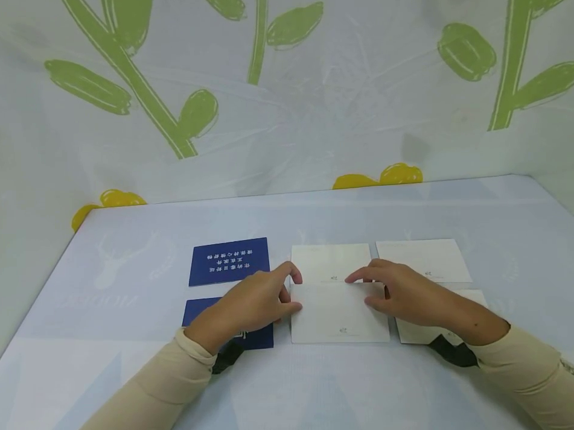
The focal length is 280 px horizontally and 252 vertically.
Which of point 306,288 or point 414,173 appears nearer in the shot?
point 306,288

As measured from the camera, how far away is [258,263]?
51.1 cm

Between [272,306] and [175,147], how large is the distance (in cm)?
38.2

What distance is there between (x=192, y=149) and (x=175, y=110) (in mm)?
85

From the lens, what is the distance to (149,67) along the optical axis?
43.6 cm

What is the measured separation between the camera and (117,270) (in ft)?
1.721

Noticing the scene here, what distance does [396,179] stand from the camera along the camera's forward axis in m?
0.630

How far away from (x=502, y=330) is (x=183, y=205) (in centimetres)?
59.5

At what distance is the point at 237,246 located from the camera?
21.40 inches

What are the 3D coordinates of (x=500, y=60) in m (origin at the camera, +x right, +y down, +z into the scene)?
(0.353, -0.285, 0.465)

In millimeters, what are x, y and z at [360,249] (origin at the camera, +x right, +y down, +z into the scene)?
(136, 71, 519)

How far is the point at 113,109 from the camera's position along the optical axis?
481 millimetres

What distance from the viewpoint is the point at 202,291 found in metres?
0.484

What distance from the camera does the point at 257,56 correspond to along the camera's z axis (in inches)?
17.24

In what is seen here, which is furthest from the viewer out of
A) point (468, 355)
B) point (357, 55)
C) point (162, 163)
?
point (162, 163)

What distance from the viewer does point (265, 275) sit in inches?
15.28

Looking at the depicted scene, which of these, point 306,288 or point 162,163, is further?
point 162,163

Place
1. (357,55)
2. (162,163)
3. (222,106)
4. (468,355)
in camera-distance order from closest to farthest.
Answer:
(468,355), (357,55), (222,106), (162,163)

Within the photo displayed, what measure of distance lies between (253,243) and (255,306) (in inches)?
7.78

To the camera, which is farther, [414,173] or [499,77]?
[414,173]

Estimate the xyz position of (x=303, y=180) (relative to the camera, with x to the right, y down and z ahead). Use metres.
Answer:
(0.037, -0.083, 0.612)

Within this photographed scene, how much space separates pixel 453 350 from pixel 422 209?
0.300 m

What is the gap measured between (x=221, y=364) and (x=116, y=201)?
0.468 meters
